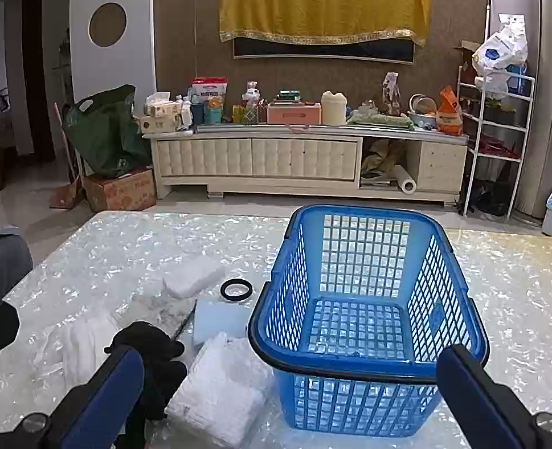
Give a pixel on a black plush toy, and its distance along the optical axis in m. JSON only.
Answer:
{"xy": [150, 354], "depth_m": 0.328}

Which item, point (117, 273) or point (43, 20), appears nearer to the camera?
point (117, 273)

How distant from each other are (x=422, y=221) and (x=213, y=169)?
1.558 m

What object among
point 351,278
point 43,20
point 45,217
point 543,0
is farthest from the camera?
point 43,20

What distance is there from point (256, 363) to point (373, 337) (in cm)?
15.1

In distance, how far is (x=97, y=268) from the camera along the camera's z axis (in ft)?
1.805

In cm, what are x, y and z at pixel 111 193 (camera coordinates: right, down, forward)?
(-83.7, -16.7, 164.4)

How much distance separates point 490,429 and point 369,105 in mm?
1784

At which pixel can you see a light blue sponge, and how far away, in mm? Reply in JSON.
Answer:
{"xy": [221, 317], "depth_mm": 431}

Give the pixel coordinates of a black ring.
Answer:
[236, 290]

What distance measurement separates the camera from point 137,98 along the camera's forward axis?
6.439 feet

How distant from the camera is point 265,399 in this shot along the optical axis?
0.306 metres

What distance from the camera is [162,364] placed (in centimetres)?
31.9

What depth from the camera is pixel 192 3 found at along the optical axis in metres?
1.766

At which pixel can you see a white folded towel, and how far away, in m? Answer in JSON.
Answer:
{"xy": [221, 397], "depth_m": 0.296}

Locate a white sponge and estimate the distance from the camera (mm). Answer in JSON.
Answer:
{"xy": [195, 274], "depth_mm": 499}

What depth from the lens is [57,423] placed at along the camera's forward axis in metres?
0.061

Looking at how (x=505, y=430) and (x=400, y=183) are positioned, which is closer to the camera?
(x=505, y=430)

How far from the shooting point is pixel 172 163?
184.6 centimetres

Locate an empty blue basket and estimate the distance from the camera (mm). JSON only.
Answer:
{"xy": [358, 400], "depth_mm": 236}

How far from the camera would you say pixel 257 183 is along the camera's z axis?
1.843 m

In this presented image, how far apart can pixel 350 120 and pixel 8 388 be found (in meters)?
1.724

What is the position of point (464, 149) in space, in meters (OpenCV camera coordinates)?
(0.992, -0.412, 1.633)
